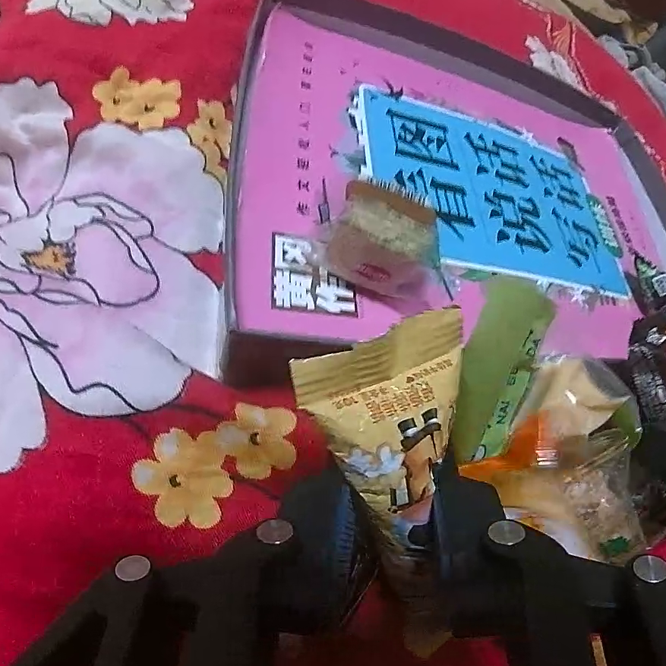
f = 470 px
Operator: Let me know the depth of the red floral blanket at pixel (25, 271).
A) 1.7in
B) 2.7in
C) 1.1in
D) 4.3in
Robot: D
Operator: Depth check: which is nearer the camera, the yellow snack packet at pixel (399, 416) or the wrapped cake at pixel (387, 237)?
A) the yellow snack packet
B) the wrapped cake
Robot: A
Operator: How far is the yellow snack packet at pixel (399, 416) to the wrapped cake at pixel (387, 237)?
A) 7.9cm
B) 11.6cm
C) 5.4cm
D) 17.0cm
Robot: A
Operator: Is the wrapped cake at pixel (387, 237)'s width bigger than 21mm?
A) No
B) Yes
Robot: B
